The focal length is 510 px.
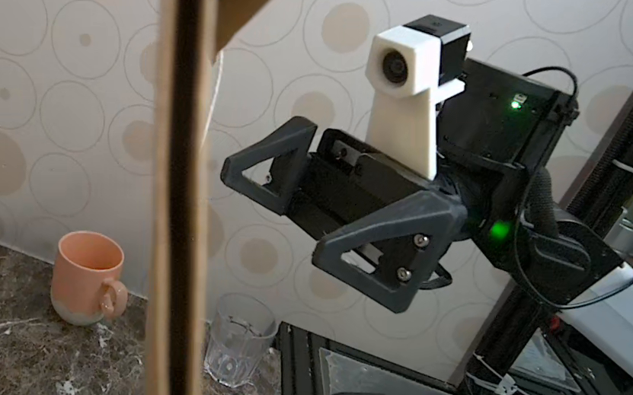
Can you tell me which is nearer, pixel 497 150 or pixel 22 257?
pixel 497 150

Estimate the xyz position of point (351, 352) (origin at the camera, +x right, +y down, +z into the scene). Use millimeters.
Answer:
(42, 227, 859)

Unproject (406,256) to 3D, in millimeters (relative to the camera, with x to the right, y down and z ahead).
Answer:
(45, 31, 319)

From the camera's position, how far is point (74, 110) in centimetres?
70.1

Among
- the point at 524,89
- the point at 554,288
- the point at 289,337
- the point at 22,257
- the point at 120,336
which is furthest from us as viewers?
the point at 289,337

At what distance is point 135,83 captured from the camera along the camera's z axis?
69.6cm

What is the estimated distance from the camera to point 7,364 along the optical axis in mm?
531

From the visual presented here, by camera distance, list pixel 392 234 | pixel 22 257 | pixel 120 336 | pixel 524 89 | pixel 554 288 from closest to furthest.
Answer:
1. pixel 392 234
2. pixel 524 89
3. pixel 554 288
4. pixel 120 336
5. pixel 22 257

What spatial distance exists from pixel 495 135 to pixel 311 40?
1.204 ft

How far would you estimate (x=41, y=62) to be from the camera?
0.67 meters

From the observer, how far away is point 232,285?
32.36 inches

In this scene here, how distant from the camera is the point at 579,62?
29.11 inches

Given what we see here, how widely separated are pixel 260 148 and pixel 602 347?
1.124 ft

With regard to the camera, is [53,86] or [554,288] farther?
[53,86]

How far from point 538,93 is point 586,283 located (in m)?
0.16

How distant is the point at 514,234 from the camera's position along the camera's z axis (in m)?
0.42

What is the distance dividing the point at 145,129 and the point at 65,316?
278 mm

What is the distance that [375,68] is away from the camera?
1.102ft

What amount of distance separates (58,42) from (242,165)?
50.3 cm

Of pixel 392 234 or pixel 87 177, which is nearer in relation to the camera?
pixel 392 234

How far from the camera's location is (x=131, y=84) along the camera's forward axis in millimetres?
696

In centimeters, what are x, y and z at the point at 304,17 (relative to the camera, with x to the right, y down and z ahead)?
(-2.2, -22.0, 68.8)

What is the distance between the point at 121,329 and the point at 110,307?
5.6 cm
